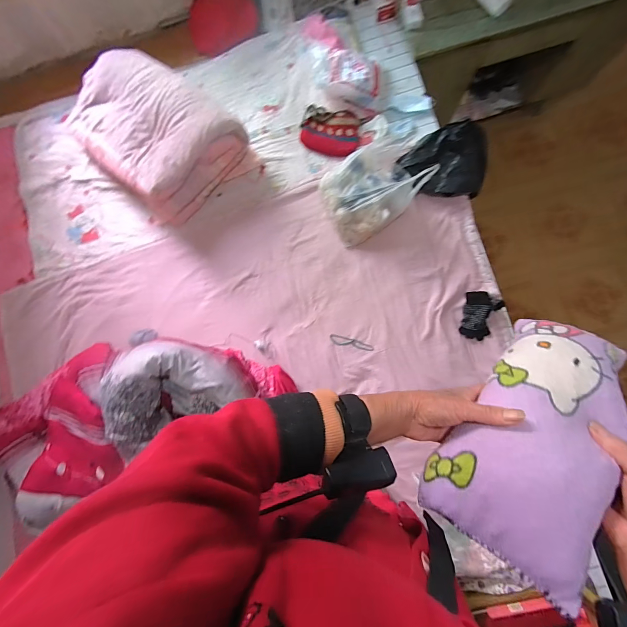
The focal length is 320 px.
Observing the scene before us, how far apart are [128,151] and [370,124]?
0.893 meters

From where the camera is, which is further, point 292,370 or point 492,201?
point 492,201

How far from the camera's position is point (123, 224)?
4.253 ft

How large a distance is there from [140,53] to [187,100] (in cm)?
31.3

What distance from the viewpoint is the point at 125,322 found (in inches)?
47.27

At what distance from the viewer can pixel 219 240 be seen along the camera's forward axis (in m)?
1.236

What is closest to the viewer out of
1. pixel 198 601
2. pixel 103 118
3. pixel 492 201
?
pixel 198 601

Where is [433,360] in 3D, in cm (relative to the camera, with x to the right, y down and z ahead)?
(41.7, 16.4, 111.3)

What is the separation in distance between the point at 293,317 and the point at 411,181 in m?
0.611

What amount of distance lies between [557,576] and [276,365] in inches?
35.36

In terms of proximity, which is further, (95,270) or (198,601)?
(95,270)

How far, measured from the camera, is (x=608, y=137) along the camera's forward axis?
197.2cm

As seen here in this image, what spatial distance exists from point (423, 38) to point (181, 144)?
3.307ft

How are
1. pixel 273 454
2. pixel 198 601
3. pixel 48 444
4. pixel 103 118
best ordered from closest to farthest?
pixel 198 601 → pixel 273 454 → pixel 48 444 → pixel 103 118

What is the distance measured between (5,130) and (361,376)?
175.3 cm

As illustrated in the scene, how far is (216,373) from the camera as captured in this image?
0.863 meters

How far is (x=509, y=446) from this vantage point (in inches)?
12.13

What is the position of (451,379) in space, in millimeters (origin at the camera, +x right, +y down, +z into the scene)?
(475, 228, 1098)

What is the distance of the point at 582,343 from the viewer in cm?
37.5

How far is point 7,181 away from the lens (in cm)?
129.6

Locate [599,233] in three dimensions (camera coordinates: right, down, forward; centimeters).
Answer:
(153.9, -43.1, 172.0)

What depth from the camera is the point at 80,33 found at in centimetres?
132.6

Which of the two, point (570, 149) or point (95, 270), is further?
point (570, 149)
